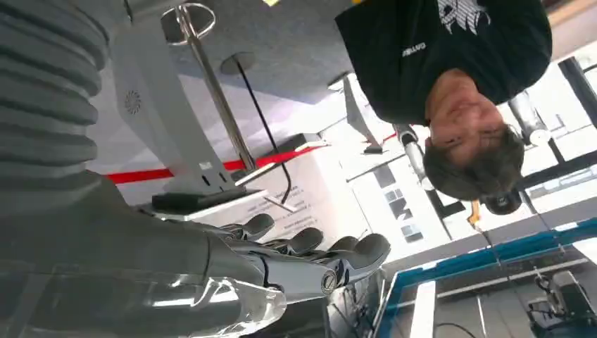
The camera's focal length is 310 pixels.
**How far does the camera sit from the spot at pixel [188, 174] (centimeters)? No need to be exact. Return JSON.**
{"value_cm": 111}

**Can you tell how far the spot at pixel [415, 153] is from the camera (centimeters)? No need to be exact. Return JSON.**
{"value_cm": 185}

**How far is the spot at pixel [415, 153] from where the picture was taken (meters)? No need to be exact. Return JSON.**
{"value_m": 1.85}

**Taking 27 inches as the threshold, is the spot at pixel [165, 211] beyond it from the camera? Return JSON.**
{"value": true}

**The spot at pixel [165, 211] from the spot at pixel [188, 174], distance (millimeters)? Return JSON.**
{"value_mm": 154}

